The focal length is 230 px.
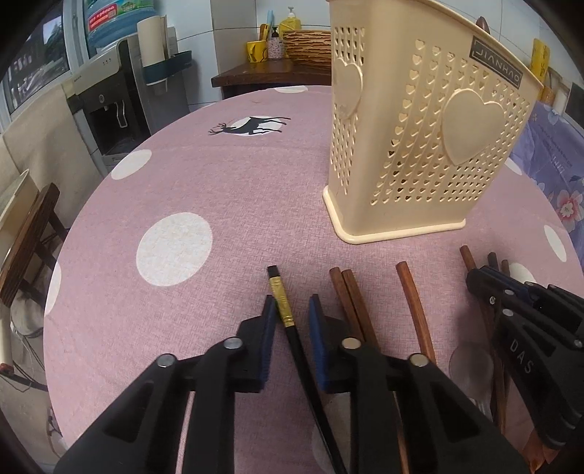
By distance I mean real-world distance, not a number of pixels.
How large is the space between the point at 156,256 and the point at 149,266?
0.034 ft

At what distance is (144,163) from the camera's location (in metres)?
0.237

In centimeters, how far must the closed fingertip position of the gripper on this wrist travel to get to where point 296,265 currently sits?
2.7

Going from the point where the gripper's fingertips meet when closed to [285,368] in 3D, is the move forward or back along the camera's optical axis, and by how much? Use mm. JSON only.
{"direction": "back", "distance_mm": 21}

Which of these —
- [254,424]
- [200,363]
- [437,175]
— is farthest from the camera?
[437,175]

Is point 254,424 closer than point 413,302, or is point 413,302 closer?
point 254,424

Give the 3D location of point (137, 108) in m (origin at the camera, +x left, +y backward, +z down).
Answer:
(0.484, -0.474, -0.424)

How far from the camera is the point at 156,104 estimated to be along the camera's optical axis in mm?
538

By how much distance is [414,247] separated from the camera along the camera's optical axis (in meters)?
0.154

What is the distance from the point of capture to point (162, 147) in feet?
0.843

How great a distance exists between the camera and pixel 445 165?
0.348 feet

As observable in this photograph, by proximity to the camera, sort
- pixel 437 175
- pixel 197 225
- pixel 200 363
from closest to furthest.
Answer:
pixel 200 363 → pixel 437 175 → pixel 197 225

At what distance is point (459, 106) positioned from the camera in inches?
2.74

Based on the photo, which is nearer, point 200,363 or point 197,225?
point 200,363

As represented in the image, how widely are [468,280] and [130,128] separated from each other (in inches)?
35.45

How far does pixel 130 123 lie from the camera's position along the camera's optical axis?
515mm

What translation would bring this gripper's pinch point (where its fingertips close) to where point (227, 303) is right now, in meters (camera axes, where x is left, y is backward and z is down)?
(0.040, -0.002, 0.002)

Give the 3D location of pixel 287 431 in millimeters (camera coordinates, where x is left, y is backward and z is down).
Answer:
(3, -88, 98)

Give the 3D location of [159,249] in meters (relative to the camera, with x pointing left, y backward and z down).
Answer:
(0.106, -0.156, 0.004)

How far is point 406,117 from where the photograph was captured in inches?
3.13

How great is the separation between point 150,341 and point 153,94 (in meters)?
0.767

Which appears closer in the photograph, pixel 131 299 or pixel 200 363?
pixel 200 363

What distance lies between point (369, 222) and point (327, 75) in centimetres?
59.9

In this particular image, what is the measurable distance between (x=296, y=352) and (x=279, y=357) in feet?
0.033

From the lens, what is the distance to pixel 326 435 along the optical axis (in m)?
0.085

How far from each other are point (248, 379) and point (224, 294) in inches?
3.20

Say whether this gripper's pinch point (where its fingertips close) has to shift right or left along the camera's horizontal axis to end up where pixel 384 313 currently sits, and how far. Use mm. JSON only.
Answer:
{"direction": "right", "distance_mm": 57}
